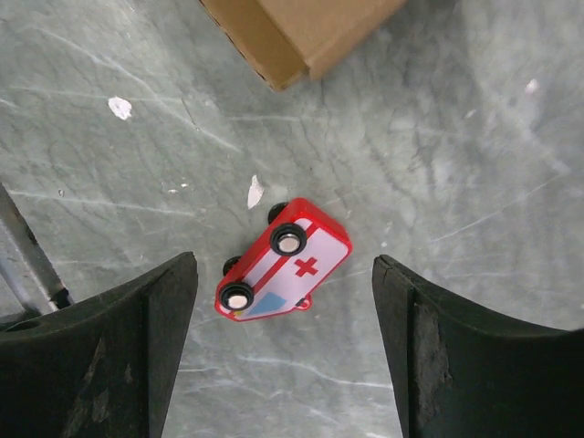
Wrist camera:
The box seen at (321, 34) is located 8.5cm from the end effector's fingertips.
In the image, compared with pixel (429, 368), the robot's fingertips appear higher.
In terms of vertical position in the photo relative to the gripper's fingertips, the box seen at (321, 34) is further up.
